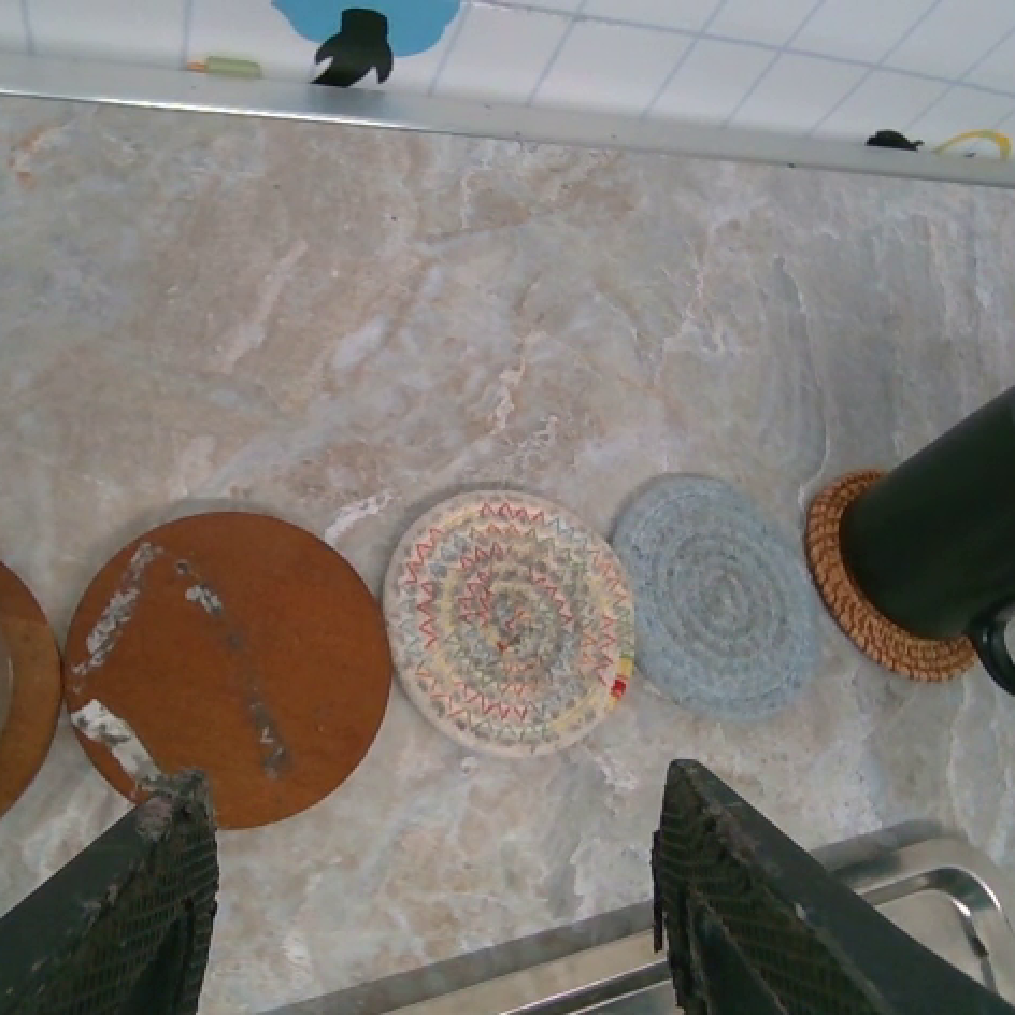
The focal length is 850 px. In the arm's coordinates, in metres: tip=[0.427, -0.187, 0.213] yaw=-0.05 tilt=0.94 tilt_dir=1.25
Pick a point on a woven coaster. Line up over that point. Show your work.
Woven coaster: pixel (841, 585)
Where the gripper would land: (226, 861)
Gap right in the picture ~ 0.270 m
Gap up in the picture ~ 0.118 m
Picture right, in the arm's axes = (cos(yaw), sin(yaw)) = (cos(-0.05), sin(-0.05)) = (0.999, -0.050)
Picture up, in the arm's axes = (-sin(yaw), cos(yaw)) = (0.050, 0.999)
Move = gap right * picture right + gap up * picture up = 0.270 * (0.999, -0.050) + 0.118 * (0.050, 0.999) = (0.276, 0.104) m
Goal = tip + move = (0.427, -0.187) + (0.276, 0.104) = (0.703, -0.083) m
Distance to move = sqrt(0.276**2 + 0.104**2) = 0.295 m
Lined up already (within 0.02 m)? 0.295 >= 0.02, so no
